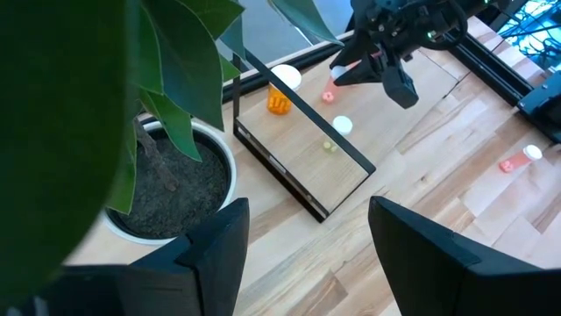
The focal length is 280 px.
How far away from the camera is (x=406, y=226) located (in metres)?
0.08

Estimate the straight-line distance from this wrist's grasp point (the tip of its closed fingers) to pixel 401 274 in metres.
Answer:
0.04

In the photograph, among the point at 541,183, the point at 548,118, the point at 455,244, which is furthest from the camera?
the point at 548,118

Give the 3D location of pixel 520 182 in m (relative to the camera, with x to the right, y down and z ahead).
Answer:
(0.441, 0.040, 0.522)

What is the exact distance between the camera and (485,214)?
0.48 meters

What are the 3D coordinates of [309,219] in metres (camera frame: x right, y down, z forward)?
(0.040, 0.088, 0.425)

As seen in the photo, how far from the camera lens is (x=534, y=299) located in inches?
1.72

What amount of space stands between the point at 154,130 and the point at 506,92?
708 mm

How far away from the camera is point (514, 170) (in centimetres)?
53.3

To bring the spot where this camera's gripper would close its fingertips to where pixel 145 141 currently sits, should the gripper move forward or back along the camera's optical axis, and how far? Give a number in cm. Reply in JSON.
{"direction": "forward", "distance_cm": 10.1}

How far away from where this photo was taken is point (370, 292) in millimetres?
390

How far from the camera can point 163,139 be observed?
315mm

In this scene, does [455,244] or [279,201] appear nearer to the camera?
[455,244]

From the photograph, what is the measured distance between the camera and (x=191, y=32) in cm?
6.6

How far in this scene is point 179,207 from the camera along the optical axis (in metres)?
0.29

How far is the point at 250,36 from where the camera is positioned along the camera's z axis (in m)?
1.76

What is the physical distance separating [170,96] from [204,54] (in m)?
0.01

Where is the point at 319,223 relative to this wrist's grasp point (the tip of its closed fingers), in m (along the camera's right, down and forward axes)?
(0.044, 0.074, 0.315)

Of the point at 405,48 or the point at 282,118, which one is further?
the point at 282,118

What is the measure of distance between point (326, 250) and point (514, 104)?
54.6cm

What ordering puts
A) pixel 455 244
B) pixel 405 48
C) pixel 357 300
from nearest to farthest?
1. pixel 455 244
2. pixel 405 48
3. pixel 357 300

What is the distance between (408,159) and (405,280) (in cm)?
46.6

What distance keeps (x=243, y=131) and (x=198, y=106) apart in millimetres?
373

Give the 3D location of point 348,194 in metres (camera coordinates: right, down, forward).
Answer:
(0.093, 0.048, 0.405)

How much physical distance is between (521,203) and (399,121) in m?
0.27

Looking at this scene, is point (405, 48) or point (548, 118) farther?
point (548, 118)

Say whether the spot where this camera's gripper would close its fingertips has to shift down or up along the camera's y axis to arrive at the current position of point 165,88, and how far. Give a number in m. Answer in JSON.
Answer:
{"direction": "up", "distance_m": 0.036}
